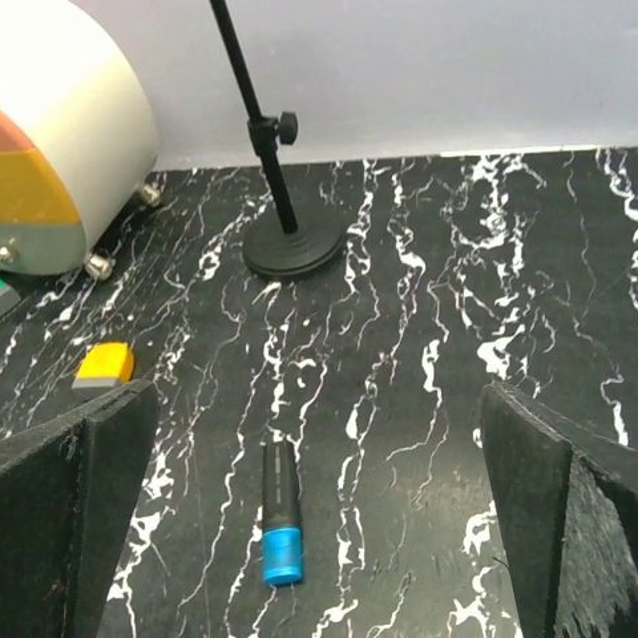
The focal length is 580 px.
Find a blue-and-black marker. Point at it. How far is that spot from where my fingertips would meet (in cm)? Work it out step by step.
Where the fingertips would meet: at (314, 393), depth ≈ 14.9 cm
Blue-and-black marker: at (283, 572), depth ≈ 37.9 cm
Ahead = object depth - fingertip depth = 37.9 - 14.9 = 23.0 cm
Right of the fingertips ≈ -3.3 cm
Down from the fingertips ≈ 14.5 cm
Distance = √(ahead² + right² + down²) = √(23.0² + (-3.3)² + 14.5²) = 27.4 cm
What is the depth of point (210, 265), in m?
0.619
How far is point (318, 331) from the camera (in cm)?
53.1
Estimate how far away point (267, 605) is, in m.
0.383
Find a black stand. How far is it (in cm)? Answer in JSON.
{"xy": [287, 249], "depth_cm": 59.7}
